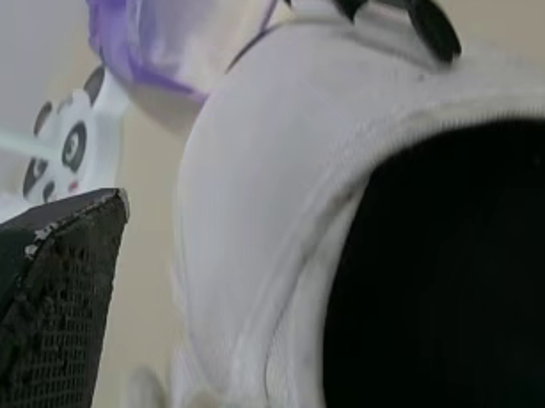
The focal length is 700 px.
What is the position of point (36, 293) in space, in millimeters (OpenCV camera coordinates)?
(-23, 9, 71)

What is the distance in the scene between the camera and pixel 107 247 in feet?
0.318

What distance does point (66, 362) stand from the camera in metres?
0.078

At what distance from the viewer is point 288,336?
11.2cm

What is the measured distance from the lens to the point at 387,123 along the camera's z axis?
105mm

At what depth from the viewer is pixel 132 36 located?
12.19 inches

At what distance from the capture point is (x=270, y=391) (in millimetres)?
115

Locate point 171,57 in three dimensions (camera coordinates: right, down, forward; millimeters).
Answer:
(-41, -60, 287)

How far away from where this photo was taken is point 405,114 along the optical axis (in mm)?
104

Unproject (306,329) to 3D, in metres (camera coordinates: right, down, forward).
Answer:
(0.005, 0.019, 0.110)

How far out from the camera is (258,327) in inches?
4.59

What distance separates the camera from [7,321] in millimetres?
65
